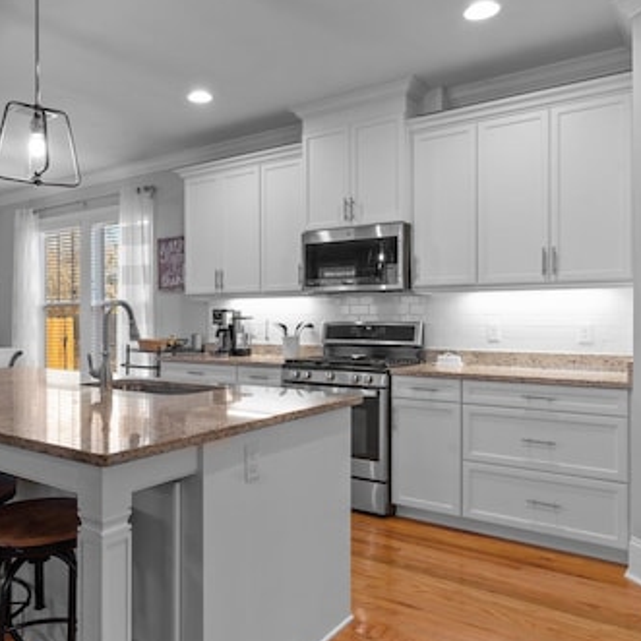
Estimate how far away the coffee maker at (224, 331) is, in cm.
511.5
